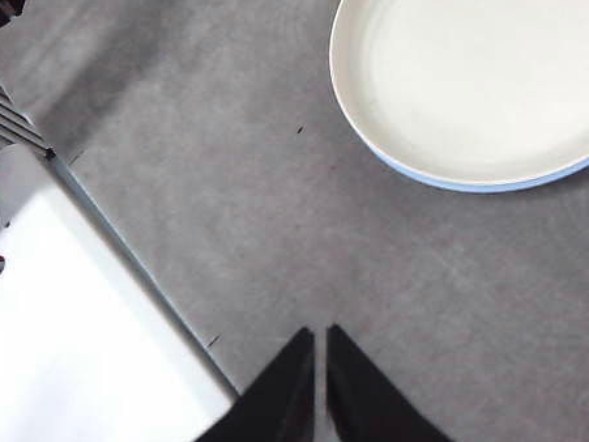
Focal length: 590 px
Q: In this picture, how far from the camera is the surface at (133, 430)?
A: Roughly 394 mm
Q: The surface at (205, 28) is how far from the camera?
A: Roughly 499 mm
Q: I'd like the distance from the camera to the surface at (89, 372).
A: Roughly 425 mm
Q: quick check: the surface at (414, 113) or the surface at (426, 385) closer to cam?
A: The surface at (426, 385)
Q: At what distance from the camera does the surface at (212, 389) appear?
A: Roughly 381 mm
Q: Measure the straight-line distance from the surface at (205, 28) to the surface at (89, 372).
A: Roughly 288 mm
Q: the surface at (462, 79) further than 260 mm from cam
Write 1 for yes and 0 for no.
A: 1
